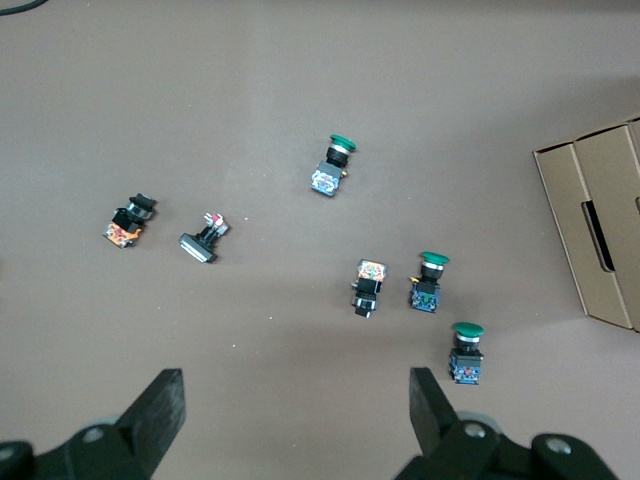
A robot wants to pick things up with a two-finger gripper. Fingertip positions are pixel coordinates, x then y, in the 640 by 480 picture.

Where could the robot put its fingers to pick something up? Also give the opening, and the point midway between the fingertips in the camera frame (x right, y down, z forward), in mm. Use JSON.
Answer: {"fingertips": [[314, 159], [352, 175]], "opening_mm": 57, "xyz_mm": [16, -102, 534]}

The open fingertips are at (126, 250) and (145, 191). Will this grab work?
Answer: Yes

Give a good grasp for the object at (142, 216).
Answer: [[116, 206], [152, 231]]

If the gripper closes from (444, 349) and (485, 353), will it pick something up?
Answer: Yes

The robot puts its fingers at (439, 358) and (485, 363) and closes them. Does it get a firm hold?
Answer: Yes

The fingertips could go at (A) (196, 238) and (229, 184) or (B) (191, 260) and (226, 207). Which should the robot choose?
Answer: B

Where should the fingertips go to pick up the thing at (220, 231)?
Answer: [[187, 222], [226, 262]]

